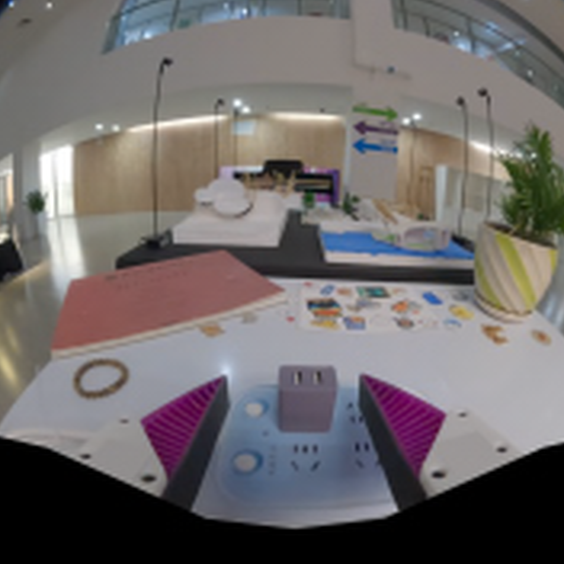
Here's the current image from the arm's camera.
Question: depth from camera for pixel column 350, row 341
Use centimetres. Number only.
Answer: 35.6

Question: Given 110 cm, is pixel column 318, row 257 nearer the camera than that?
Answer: yes

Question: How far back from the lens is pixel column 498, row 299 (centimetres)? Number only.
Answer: 36.8

